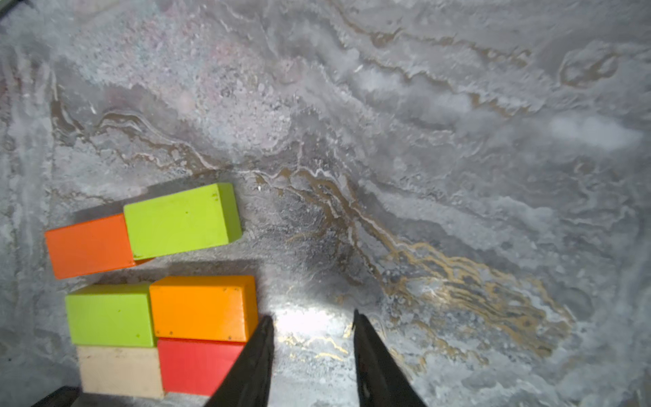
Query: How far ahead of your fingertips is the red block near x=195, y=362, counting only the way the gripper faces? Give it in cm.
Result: Approx. 1.1 centimeters.
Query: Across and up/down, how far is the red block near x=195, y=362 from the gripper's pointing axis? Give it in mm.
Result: 67 millimeters left; 43 millimeters down.
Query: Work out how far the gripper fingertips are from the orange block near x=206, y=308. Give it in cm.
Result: Approx. 6.4 centimeters.
